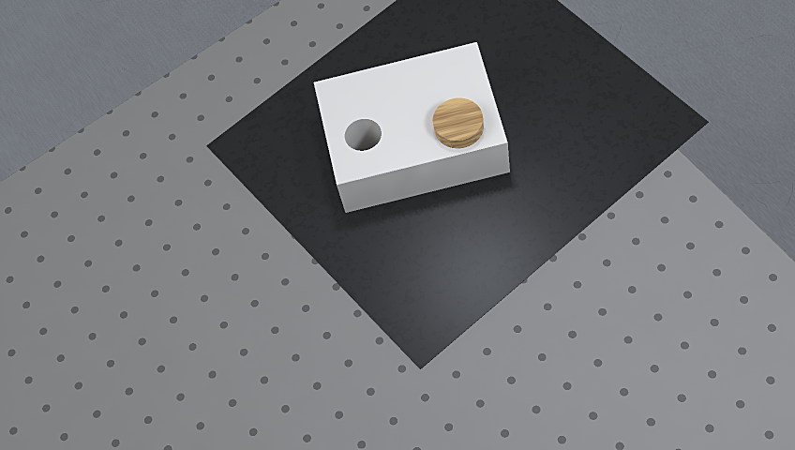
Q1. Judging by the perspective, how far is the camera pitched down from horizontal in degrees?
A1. 62°

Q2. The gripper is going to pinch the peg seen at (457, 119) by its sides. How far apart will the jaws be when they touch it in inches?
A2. 1.7 inches

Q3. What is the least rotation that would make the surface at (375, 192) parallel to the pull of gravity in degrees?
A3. 0°

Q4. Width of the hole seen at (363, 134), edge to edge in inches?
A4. 1.3 inches

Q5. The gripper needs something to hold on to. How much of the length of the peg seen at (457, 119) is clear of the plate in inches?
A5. 0.5 inches

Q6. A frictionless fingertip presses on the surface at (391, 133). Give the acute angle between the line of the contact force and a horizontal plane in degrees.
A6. 90°

